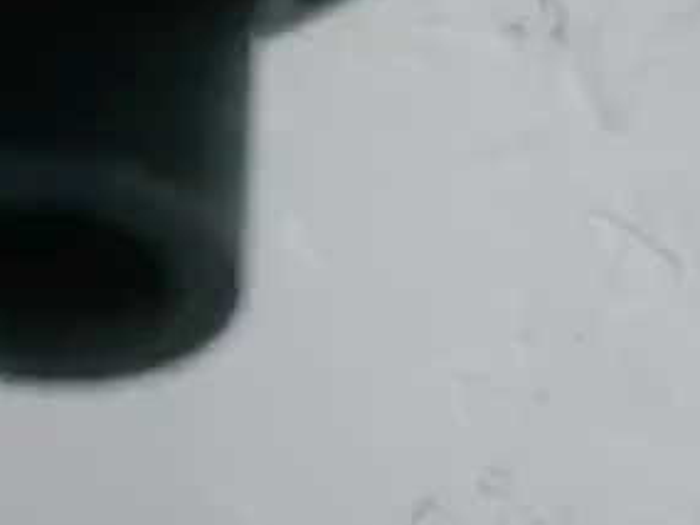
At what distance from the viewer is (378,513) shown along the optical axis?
25.8 cm

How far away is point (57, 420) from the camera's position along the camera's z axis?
26.4 centimetres

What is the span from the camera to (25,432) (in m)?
0.264

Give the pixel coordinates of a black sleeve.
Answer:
[50,173]

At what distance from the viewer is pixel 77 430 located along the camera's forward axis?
0.264 meters

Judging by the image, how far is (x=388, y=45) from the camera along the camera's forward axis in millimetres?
261

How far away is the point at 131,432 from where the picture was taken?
0.862 feet
